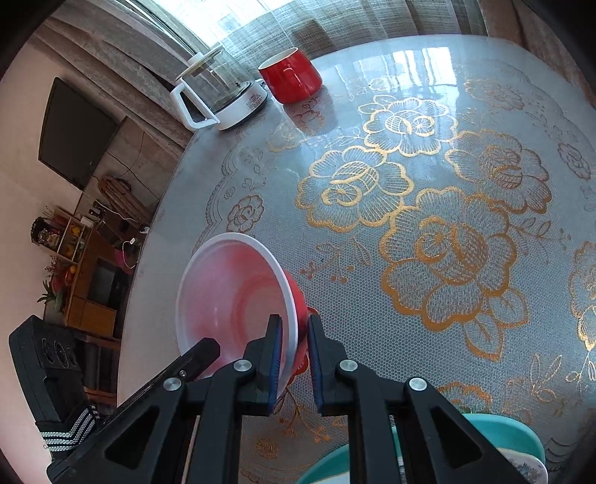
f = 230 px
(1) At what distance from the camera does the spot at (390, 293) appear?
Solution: 15.2cm.
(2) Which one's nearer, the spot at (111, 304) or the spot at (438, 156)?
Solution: The spot at (438, 156).
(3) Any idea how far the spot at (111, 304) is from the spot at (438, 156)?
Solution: 311.7cm.
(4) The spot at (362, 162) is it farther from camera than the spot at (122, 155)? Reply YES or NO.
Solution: NO.
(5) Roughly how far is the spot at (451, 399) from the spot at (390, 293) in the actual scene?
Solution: 9.0cm.
